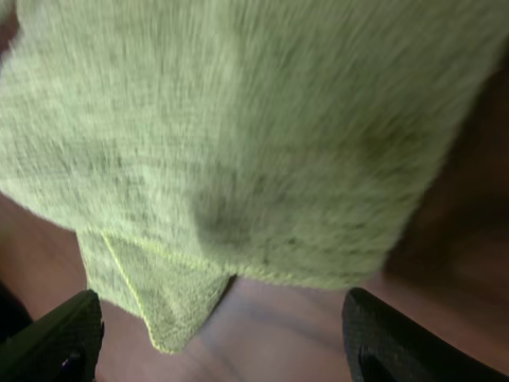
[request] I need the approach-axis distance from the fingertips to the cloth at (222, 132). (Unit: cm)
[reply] 2.9 cm
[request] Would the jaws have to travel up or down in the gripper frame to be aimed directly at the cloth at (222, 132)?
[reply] up
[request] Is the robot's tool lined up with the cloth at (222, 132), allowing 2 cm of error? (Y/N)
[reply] N
